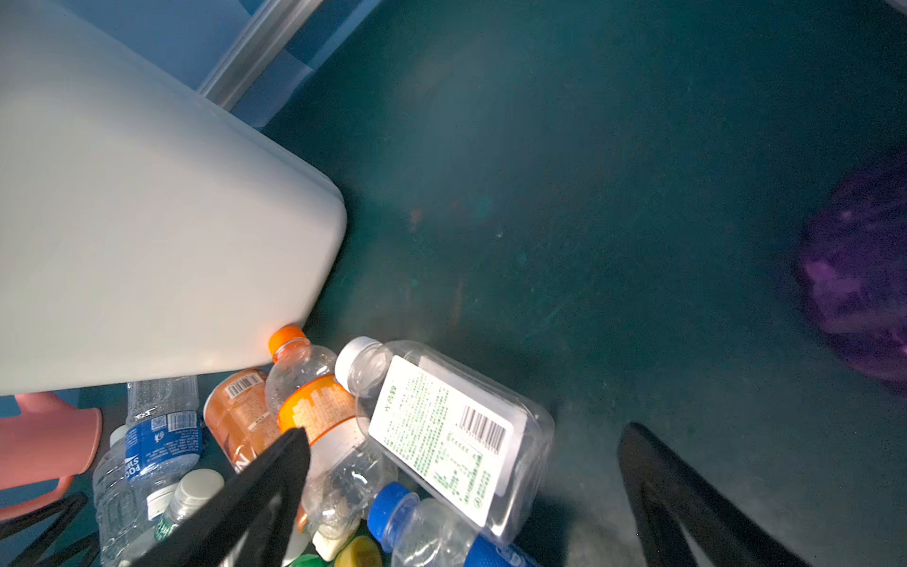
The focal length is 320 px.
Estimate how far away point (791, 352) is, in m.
0.153
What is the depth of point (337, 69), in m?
0.416
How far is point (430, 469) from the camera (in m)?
0.188
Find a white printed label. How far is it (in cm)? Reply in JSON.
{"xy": [432, 426], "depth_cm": 19.5}
